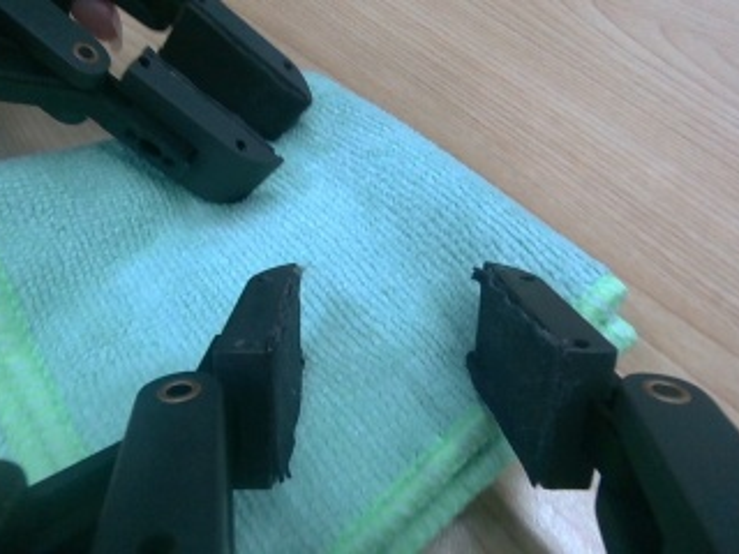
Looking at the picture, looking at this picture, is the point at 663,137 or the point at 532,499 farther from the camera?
the point at 663,137

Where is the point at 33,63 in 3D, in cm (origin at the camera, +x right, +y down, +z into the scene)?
(-7.0, -4.4, 10.0)

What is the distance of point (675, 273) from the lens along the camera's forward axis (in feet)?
0.425

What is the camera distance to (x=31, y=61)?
100 millimetres

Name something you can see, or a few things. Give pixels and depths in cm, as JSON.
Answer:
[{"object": "cloth", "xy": [125, 278], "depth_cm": 10.1}]

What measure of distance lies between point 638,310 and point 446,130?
3.10 inches

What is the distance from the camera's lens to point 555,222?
0.460 ft

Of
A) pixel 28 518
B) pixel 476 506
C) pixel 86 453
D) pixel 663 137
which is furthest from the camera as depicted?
pixel 663 137

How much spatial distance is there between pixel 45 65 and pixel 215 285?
5.9 cm

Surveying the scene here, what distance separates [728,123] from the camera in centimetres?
15.8

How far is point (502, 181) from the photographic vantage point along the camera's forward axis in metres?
0.150

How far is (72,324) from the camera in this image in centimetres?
9.4

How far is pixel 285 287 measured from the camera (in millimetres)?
85

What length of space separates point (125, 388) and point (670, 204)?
144mm

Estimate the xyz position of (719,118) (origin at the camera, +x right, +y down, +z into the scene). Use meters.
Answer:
(0.108, -0.049, 0.159)

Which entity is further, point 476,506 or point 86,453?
point 476,506

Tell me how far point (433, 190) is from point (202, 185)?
0.053 meters

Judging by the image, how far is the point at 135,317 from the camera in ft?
0.317
